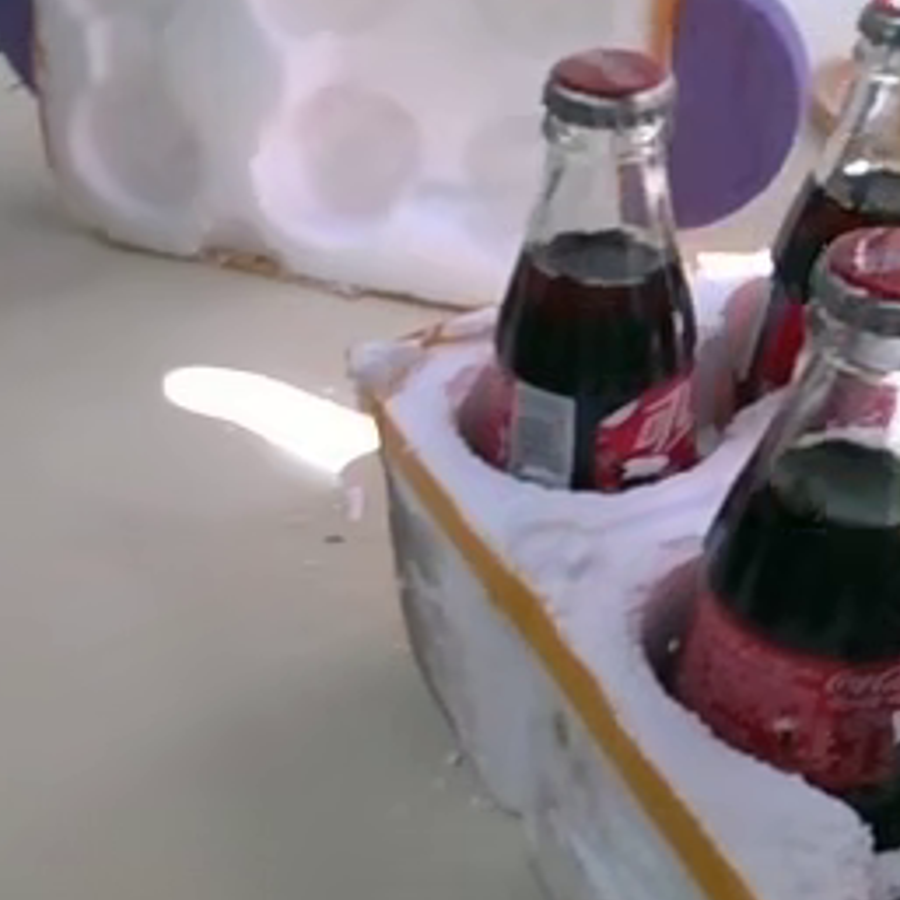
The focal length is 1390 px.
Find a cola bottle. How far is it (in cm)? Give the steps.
Location: (583, 404)
Edges: (560, 66), (584, 489)
Apparent span = √((584 - 560)² + (489 - 66)²) = 424 px
Real span ≈ 9.7 cm
Distance from the camera = focal length × real span / apparent span = 1390 × 9.7 / 424 = 31.8 cm
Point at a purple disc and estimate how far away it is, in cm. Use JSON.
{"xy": [737, 47], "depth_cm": 49.5}
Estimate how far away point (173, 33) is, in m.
0.531
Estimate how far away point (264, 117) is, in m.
0.540
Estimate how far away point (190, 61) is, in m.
0.535
